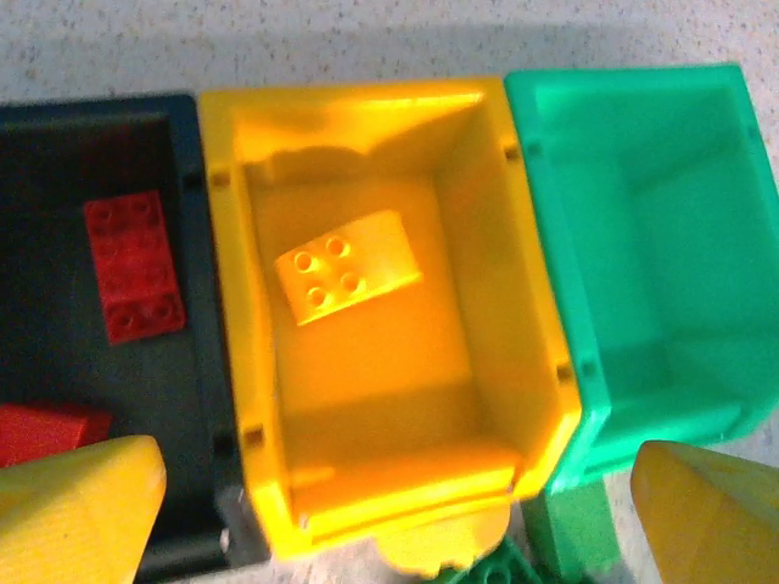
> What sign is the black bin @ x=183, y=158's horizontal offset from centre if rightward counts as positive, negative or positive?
negative
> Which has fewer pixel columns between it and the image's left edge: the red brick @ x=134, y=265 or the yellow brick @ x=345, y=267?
the red brick
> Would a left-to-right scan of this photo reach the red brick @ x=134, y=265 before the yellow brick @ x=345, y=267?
yes
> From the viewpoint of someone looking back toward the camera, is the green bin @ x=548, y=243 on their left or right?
left
